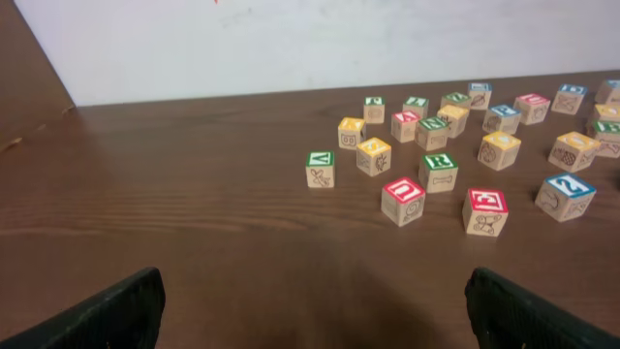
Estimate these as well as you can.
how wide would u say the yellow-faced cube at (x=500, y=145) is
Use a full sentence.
The real width of the yellow-faced cube at (x=500, y=145) is roughly 39 mm.
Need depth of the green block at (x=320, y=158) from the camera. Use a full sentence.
From the viewpoint of this photo, the green block at (x=320, y=158) is 355 mm away.
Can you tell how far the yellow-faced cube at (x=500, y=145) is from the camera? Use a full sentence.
The depth of the yellow-faced cube at (x=500, y=145) is 343 mm.
